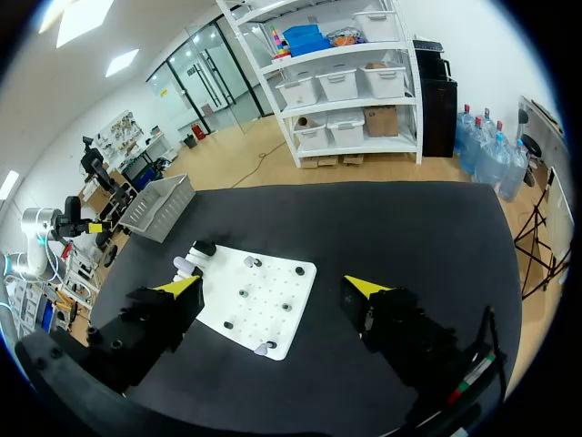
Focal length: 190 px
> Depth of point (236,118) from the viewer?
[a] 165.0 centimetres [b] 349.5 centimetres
[b]
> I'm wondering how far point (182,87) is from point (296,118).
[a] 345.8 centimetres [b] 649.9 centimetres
[a]
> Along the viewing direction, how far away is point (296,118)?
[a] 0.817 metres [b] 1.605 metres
[b]
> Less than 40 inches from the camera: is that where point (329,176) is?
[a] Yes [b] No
[b]
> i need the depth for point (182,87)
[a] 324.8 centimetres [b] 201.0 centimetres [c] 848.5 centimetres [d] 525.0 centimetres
[a]
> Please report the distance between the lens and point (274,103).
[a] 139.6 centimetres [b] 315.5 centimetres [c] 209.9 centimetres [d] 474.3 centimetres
[a]
